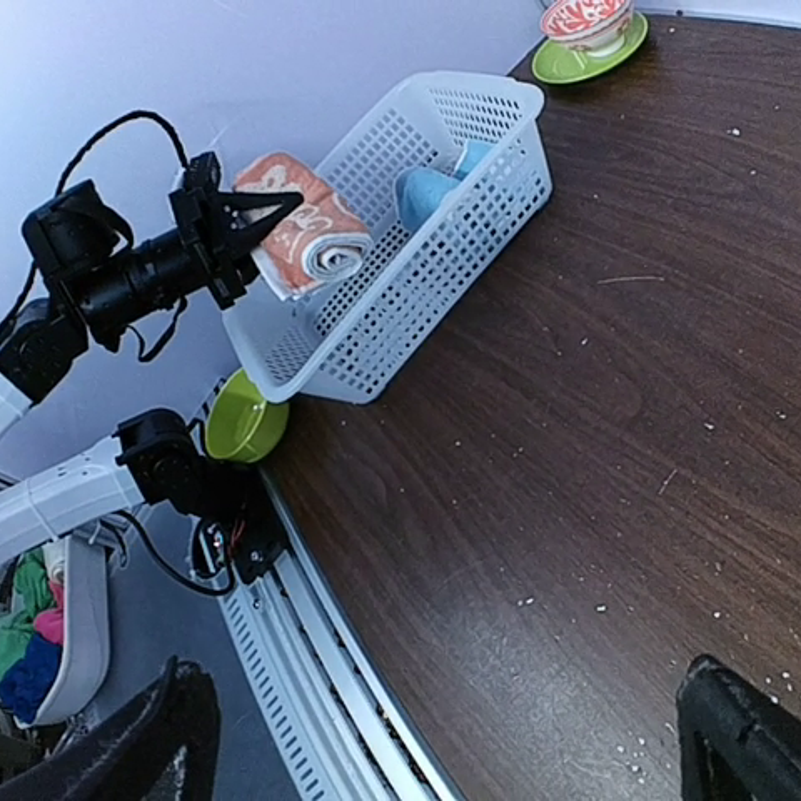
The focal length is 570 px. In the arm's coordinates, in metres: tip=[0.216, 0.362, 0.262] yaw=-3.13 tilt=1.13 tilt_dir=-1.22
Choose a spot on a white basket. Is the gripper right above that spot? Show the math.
White basket: at (336, 342)
Spot straight below the gripper: (702, 701)
Error right in the image ≈ -0.187 m
Error up in the image ≈ 0.268 m
Image right, in the arm's axes = (cos(yaw), sin(yaw)) = (cos(-3.13), sin(-3.13)) = (-1.000, -0.012)
Image up, in the arm's axes = (-sin(yaw), cos(yaw)) = (0.012, -1.000)
Move = error right * image right + error up * image up = -0.187 * (-1.000, -0.012) + 0.268 * (0.012, -1.000) = (0.190, -0.266) m
Goal = tip + move = (0.216, 0.362) + (0.190, -0.266) = (0.406, 0.096) m
Distance to move = sqrt(0.190^2 + (-0.266)^2) = 0.327 m
Lined up (within 0.02 m)? 0.327 >= 0.02, so no
